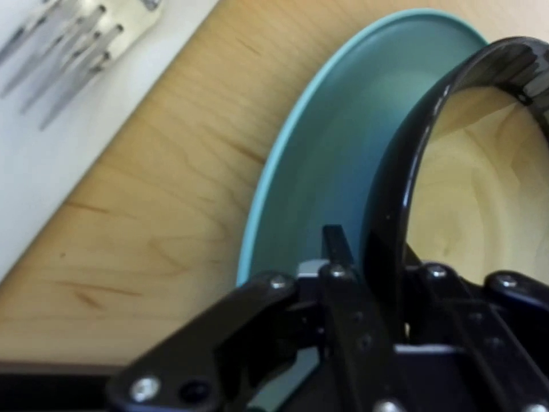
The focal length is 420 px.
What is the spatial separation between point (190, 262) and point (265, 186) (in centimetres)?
4.0

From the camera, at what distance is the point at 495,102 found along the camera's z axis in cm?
23.2

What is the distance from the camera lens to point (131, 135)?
0.447ft

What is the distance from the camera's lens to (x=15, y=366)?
115 millimetres

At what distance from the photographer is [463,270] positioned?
0.826 feet

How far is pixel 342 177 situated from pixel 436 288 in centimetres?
9.0

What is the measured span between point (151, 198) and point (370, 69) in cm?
11.7

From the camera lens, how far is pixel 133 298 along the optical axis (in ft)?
0.473

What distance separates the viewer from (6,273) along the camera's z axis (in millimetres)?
118

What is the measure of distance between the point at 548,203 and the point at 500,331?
8.44 inches

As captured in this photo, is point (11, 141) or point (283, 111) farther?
point (283, 111)

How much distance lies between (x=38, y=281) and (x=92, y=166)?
0.037m

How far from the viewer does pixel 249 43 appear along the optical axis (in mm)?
161

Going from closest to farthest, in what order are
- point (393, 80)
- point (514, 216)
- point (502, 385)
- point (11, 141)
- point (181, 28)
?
point (502, 385)
point (11, 141)
point (181, 28)
point (393, 80)
point (514, 216)

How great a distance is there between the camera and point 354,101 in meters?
0.193

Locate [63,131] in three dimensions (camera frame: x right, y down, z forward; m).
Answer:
(-0.061, -0.021, 0.122)

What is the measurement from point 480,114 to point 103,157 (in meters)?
0.199

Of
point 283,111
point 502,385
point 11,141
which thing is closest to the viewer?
point 502,385

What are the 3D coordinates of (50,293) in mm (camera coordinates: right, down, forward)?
(-67, 26, 127)

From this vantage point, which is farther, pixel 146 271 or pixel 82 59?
pixel 146 271

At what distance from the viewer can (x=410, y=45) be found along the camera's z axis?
21.0cm

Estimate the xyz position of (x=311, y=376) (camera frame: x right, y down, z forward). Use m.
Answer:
(0.008, 0.036, 0.088)

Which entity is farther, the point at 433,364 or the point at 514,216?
the point at 514,216
